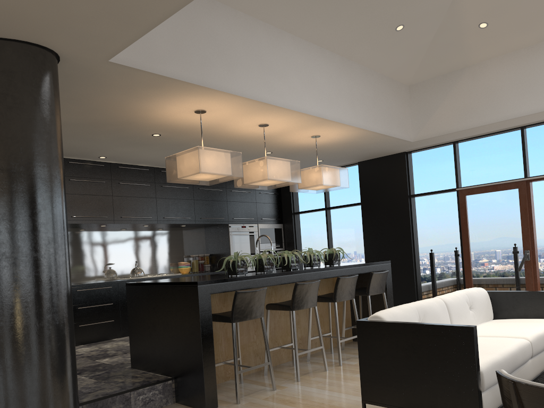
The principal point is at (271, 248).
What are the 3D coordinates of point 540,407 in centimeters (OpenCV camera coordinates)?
(104, 61, 182)

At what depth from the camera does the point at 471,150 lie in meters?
6.80

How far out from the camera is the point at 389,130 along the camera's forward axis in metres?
6.31

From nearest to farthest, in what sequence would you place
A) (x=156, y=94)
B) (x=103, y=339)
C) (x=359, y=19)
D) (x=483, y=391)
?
(x=483, y=391) → (x=156, y=94) → (x=359, y=19) → (x=103, y=339)

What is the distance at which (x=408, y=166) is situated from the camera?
7.44 m

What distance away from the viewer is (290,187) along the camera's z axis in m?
6.03

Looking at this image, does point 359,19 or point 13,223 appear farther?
point 359,19

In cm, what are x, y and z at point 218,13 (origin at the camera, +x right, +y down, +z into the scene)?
(-48, -212, 422)

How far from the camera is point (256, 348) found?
508 cm

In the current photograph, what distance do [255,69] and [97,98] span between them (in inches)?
58.5

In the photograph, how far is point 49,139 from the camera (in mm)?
3128

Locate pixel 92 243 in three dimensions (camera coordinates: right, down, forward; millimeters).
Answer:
(-2737, -82, 7158)

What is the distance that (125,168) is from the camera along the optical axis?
6873mm

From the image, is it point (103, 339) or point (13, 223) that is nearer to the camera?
point (13, 223)

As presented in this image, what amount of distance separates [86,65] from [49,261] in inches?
58.7

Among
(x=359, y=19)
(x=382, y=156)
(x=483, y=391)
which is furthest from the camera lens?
(x=382, y=156)

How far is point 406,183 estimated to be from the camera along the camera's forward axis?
24.4 ft

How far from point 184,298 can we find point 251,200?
488 centimetres

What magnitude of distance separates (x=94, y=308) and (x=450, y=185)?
17.8 feet

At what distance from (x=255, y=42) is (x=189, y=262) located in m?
4.69

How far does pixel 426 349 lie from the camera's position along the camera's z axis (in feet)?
9.57

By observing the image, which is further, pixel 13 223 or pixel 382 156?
pixel 382 156

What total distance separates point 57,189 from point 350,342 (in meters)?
4.33
